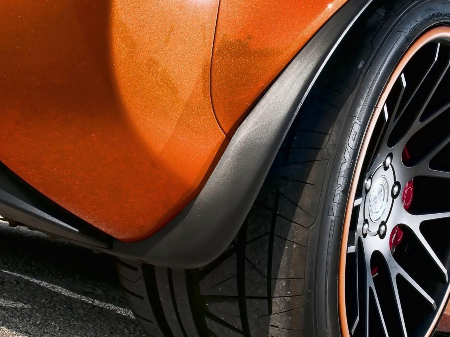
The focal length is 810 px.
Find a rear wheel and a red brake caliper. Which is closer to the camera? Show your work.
Rear wheel: at (343, 222), depth ~ 116.7 cm
Red brake caliper: at (406, 204), depth ~ 152.1 cm
Compare the depths: 116.7 < 152.1
Closer to the camera: rear wheel
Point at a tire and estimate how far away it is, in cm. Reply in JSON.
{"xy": [295, 234], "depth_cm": 114.6}
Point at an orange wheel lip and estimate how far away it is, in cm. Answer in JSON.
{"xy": [351, 200], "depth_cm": 118.0}
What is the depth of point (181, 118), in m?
1.04
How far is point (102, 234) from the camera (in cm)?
109.9
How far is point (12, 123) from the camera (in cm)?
103.3
